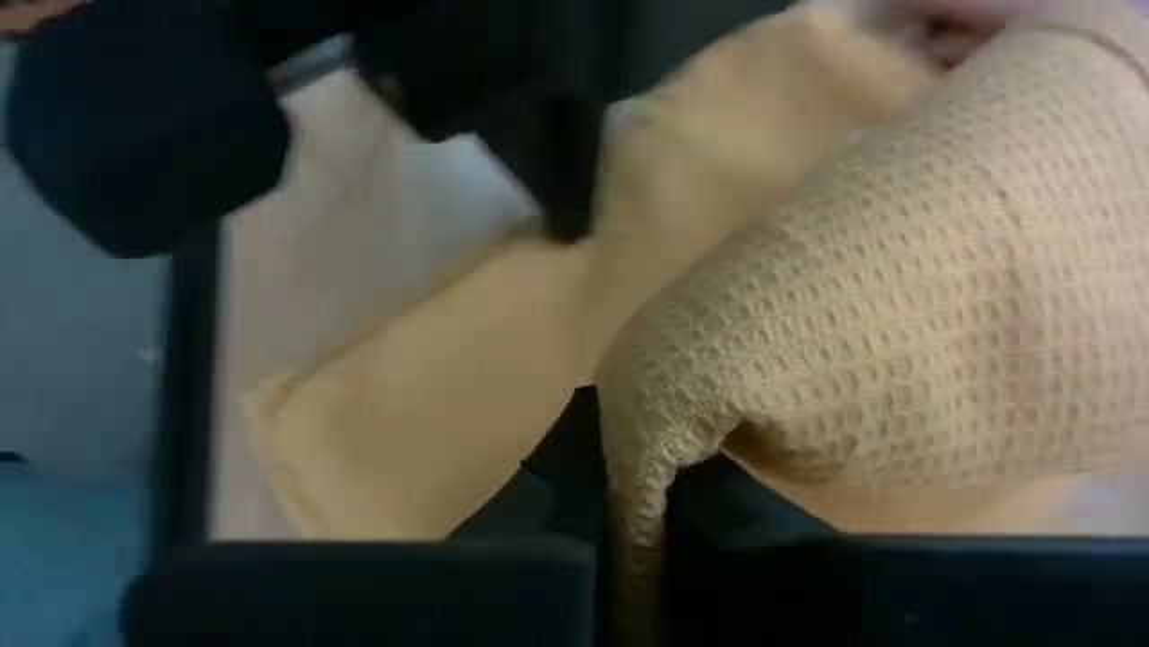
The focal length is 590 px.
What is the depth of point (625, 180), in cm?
19.3
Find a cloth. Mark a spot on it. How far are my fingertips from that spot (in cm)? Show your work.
Where the fingertips would meet: at (628, 424), depth ≈ 10.9 cm
Cloth: at (397, 428), depth ≈ 17.0 cm
Forward = object depth - fingertip depth = 17.0 - 10.9 = 6.1 cm
Right of the fingertips ≈ -6.1 cm
Down from the fingertips ≈ 1.2 cm
Total distance = √(forward² + right² + down²) = √(6.1² + (-6.1)² + 1.2²) = 8.7 cm
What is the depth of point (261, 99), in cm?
8.6
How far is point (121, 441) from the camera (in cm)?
17.6
